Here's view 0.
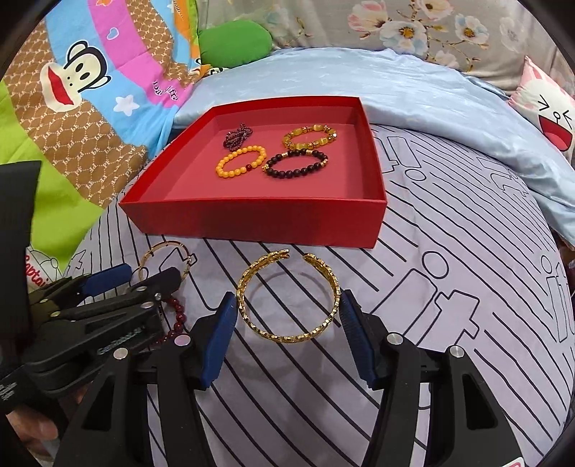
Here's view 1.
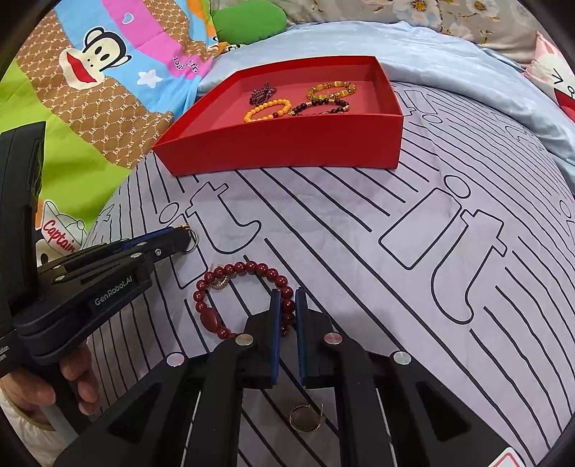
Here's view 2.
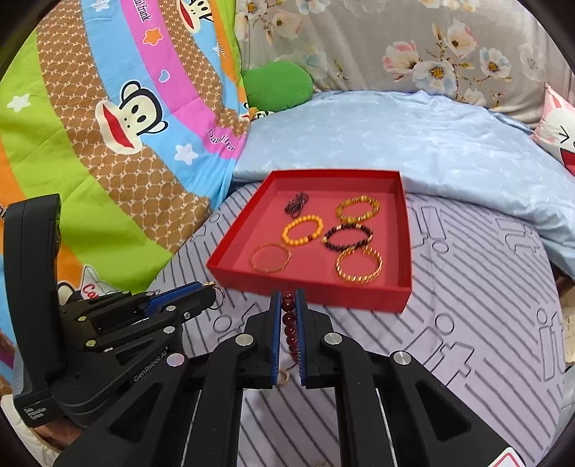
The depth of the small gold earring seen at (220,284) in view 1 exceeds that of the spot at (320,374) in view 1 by 7.9 cm.
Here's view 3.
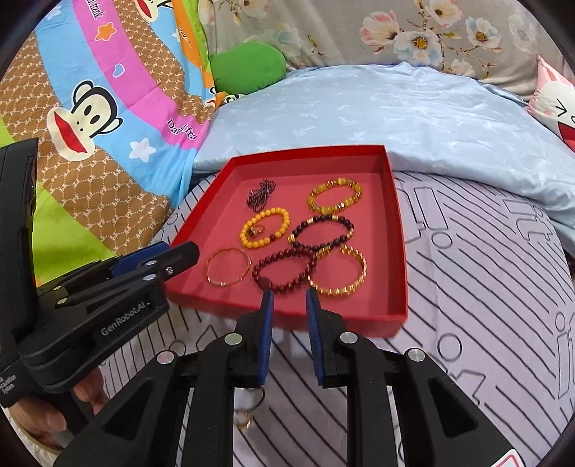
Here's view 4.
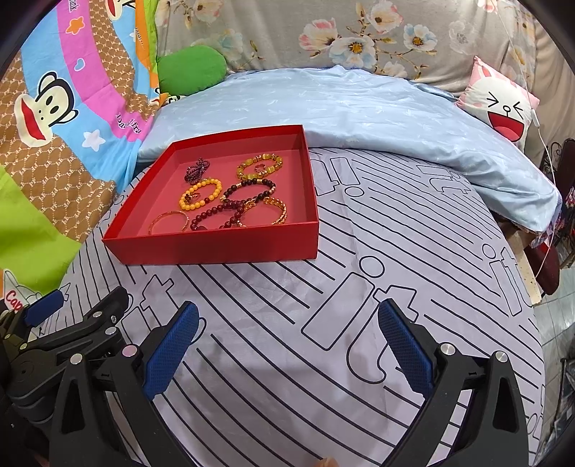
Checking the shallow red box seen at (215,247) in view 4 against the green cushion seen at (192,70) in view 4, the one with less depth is the shallow red box.
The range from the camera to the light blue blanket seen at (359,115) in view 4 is 40.3 cm.
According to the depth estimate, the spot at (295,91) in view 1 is 29.0 cm from the camera.
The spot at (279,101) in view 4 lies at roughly 49.0 cm from the camera.
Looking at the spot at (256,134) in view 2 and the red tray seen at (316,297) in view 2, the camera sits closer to the red tray seen at (316,297) in view 2.
